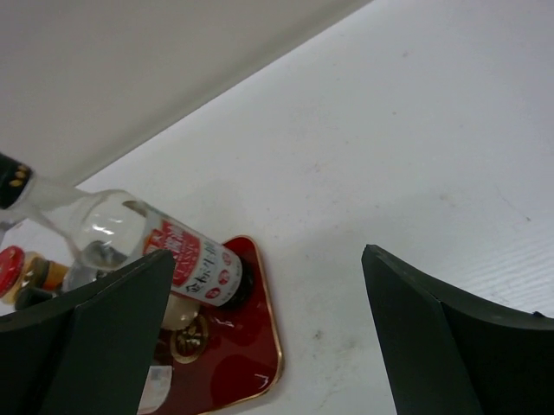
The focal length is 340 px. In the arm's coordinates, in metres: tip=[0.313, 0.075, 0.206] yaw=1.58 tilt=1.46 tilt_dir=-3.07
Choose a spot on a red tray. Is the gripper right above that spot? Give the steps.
Red tray: pixel (234, 367)
Going straight down, the gripper lands at: (387, 336)
Error right in the image ≈ -0.154 m
Error up in the image ≈ -0.012 m
Image right, in the arm's axes = (cos(yaw), sin(yaw)) = (cos(1.58), sin(1.58)) = (-0.009, 1.000)
Image up, in the arm's axes = (-sin(yaw), cos(yaw)) = (-1.000, -0.009)
Move = error right * image right + error up * image up = -0.154 * (-0.009, 1.000) + (-0.012) * (-1.000, -0.009) = (0.013, -0.154) m
New position = tip + move = (0.313, 0.075) + (0.013, -0.154) = (0.326, -0.079) m
Distance to move = sqrt(0.013^2 + (-0.154)^2) = 0.155 m
Lined up (within 0.02 m)? 0.155 >= 0.02, so no
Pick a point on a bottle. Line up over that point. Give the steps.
Bottle: pixel (108, 228)
Going straight down, the gripper lands at: (387, 336)
Error right in the image ≈ -0.139 m
Error up in the image ≈ 0.058 m
Image right, in the arm's axes = (cos(yaw), sin(yaw)) = (cos(1.58), sin(1.58)) = (-0.009, 1.000)
Image up, in the arm's axes = (-sin(yaw), cos(yaw)) = (-1.000, -0.009)
Move = error right * image right + error up * image up = -0.139 * (-0.009, 1.000) + 0.058 * (-1.000, -0.009) = (-0.057, -0.140) m
New position = tip + move = (0.313, 0.075) + (-0.057, -0.140) = (0.256, -0.065) m
Distance to move = sqrt((-0.057)^2 + (-0.140)^2) = 0.151 m
Already lined up (within 0.02 m)? 0.151 >= 0.02, so no
